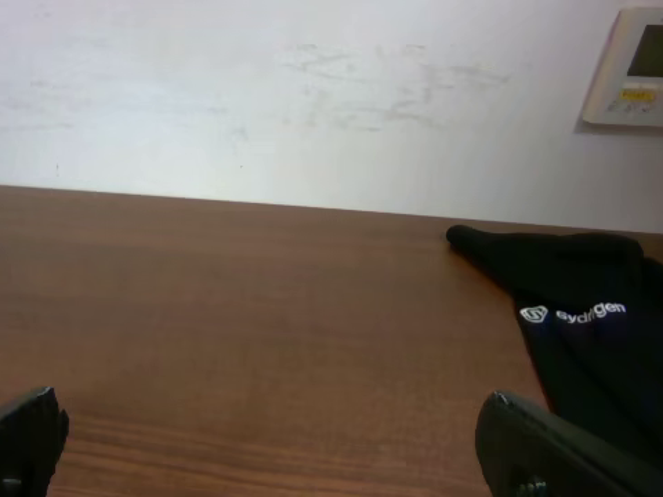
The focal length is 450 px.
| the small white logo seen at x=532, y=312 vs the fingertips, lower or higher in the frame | higher |
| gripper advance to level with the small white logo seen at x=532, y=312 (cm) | 28 |
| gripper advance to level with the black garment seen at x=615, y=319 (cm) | 27 |
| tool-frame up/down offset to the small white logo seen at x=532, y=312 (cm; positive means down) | 15 |
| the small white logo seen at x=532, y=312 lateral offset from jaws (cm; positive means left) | -24 |
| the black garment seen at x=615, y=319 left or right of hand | right |
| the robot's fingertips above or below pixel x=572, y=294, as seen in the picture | below |
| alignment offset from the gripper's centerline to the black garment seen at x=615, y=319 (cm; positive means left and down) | -31, 15 |
